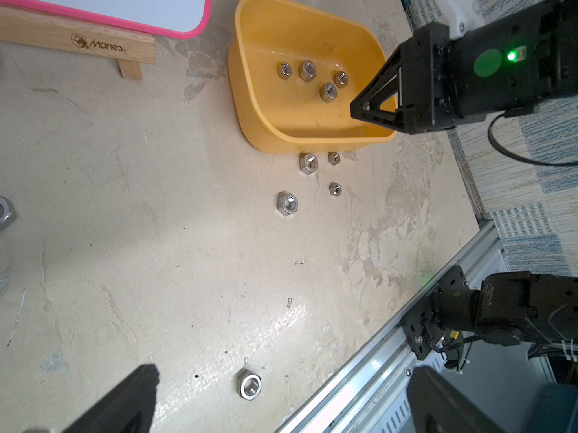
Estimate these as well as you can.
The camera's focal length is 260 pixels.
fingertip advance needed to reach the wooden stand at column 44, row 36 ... 17.3 cm
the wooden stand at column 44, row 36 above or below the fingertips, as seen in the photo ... above
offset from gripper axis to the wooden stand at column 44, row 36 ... 18.0 cm to the left / 12.0 cm up
